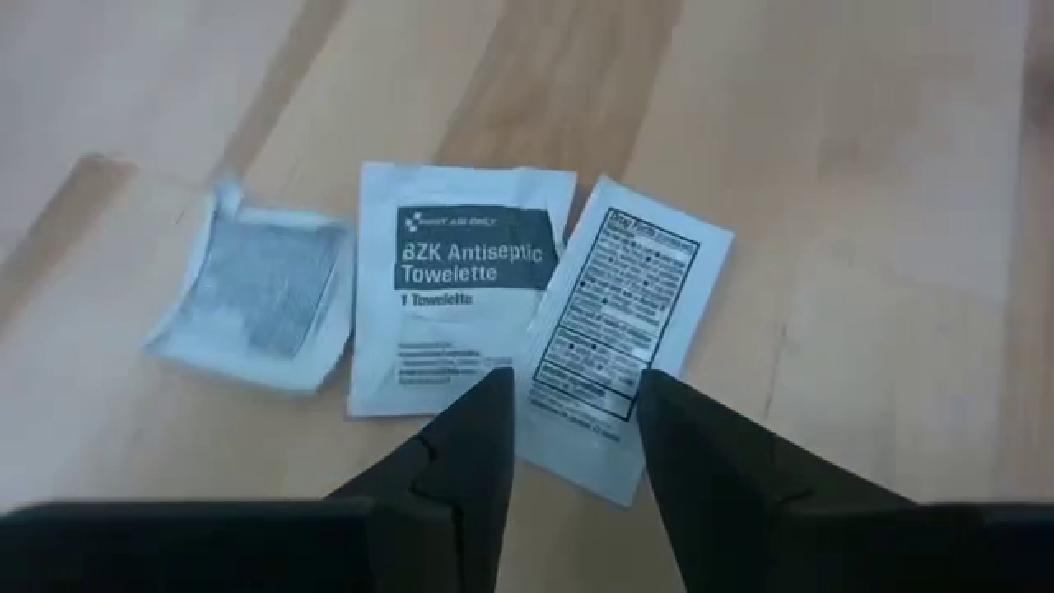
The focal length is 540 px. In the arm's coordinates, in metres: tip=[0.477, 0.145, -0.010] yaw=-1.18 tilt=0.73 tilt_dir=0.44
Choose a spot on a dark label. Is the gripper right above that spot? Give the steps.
Dark label: pixel (470, 246)
Where the gripper would land: (582, 389)
Gap right in the picture ≈ -0.023 m
Gap up in the picture ≈ 0.028 m
Picture right, in the arm's axes = (cos(yaw), sin(yaw)) = (cos(-1.18), sin(-1.18)) = (0.381, -0.925)
Picture up, in the arm's axes = (-sin(yaw), cos(yaw)) = (0.925, 0.381)
Move = gap right * picture right + gap up * picture up = -0.023 * (0.381, -0.925) + 0.028 * (0.925, 0.381) = (0.017, 0.032) m
Target = tip + move = (0.477, 0.145) + (0.017, 0.032) = (0.494, 0.177) m
Length of the move = sqrt(0.017^2 + 0.032^2) = 0.036 m
Lined up (within 0.02 m)? 0.036 >= 0.02, so no
